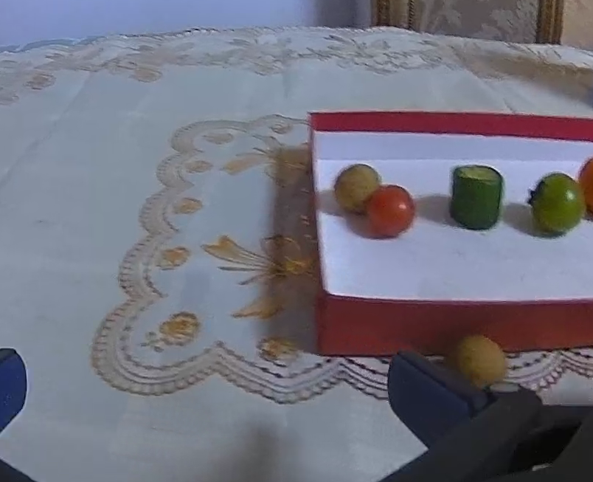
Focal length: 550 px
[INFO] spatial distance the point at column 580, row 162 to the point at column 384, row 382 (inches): 10.3
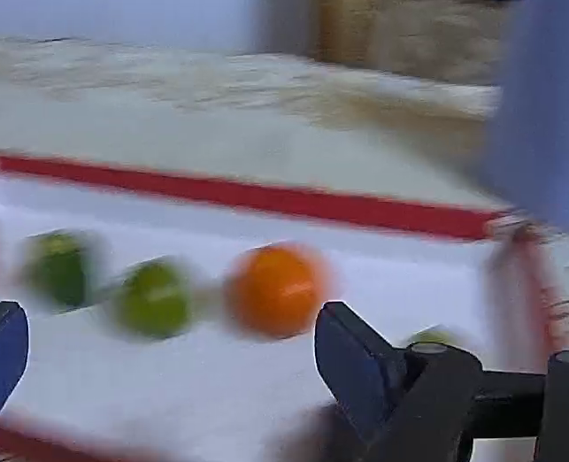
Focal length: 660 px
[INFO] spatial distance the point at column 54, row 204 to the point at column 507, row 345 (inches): 10.3
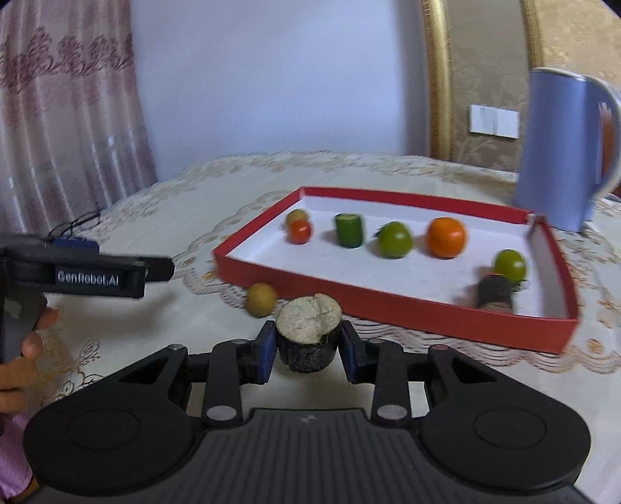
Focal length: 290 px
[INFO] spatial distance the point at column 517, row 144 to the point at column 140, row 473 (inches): 40.9
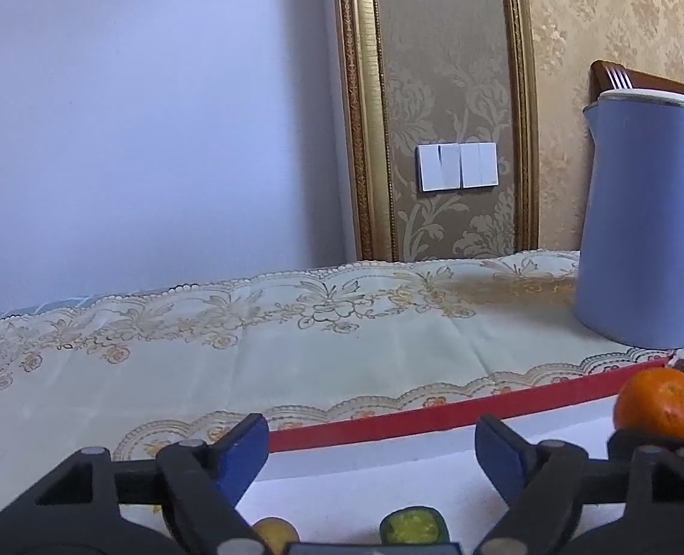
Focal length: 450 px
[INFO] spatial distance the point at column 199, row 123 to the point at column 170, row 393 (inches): 23.5
